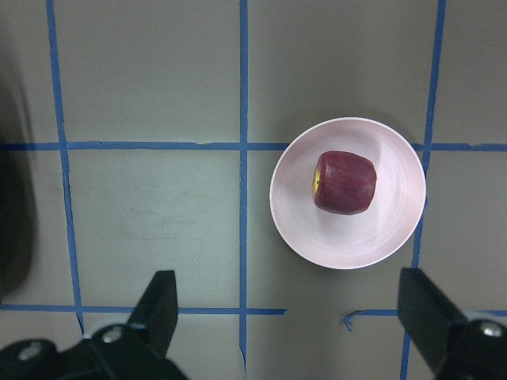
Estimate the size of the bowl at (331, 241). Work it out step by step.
Physical size ≈ 19.7 cm
Edges: (292, 248), (402, 138)
Size in pixels = √((402 - 292)² + (248 - 138)²) = 156 px
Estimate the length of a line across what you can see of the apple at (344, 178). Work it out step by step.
Physical size ≈ 7.2 cm
Edges: (338, 213), (350, 152)
Size in pixels = √((350 - 338)² + (213 - 152)²) = 62 px
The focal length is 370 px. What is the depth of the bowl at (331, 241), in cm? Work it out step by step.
Distance = focal length · physical size / size in pixels = 370 · 19.7 / 156 = 46.7 cm
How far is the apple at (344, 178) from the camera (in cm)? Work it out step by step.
Distance = focal length · physical size / size in pixels = 370 · 7.2 / 62 = 43.0 cm
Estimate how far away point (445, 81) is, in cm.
47.0
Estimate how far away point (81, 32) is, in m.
0.464
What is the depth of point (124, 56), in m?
0.469
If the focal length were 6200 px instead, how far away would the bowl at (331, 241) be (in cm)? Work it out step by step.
Distance = focal length · physical size / size in pixels = 6200 · 19.7 / 156 = 782.9 cm
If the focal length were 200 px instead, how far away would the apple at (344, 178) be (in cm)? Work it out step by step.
Distance = focal length · physical size / size in pixels = 200 · 7.2 / 62 = 23.2 cm
